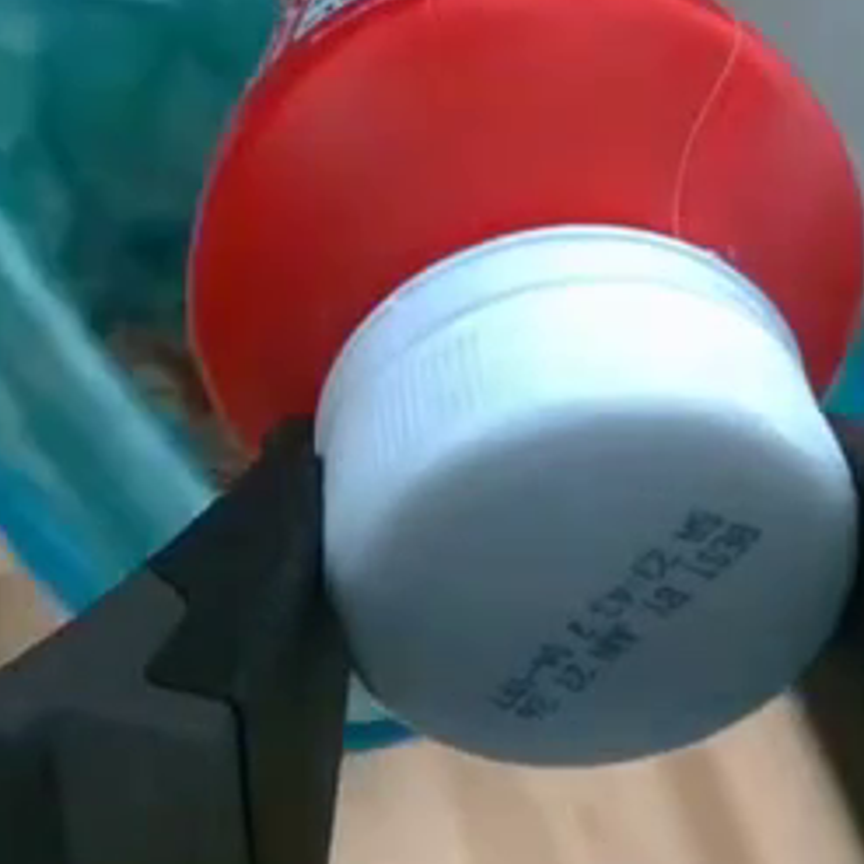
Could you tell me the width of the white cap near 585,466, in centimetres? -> 3.7 centimetres.
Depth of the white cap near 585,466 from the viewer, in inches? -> 3.0 inches.
